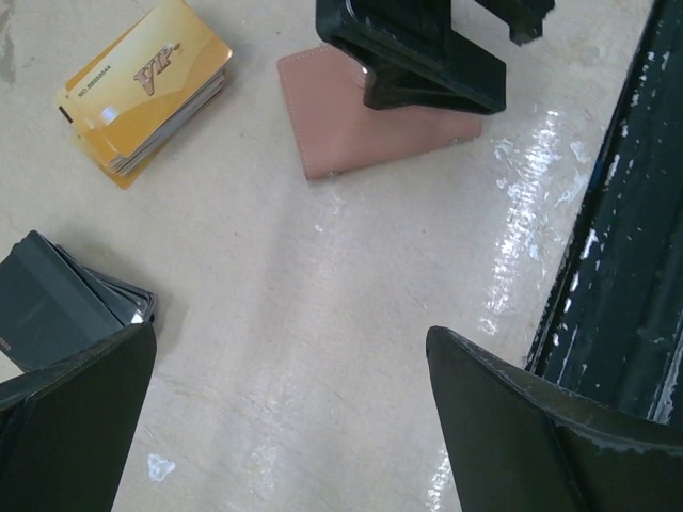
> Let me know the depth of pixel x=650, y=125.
~0.272 metres.
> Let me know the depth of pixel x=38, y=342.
~0.242 metres.
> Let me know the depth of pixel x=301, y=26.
~0.285 metres.
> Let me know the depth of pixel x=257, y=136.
~0.281 metres.
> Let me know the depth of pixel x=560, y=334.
~0.266 metres.
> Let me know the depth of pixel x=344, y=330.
~0.271 metres.
